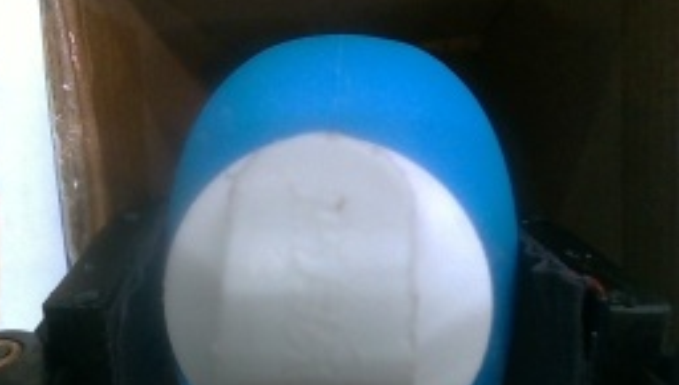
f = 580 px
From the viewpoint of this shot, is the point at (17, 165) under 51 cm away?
Yes.

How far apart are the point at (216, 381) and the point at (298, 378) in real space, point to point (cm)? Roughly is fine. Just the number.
1

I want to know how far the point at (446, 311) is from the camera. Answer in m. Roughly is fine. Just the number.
0.07

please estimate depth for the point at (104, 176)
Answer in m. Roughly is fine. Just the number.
0.09

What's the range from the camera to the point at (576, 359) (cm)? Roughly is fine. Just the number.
7

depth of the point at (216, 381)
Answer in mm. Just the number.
65

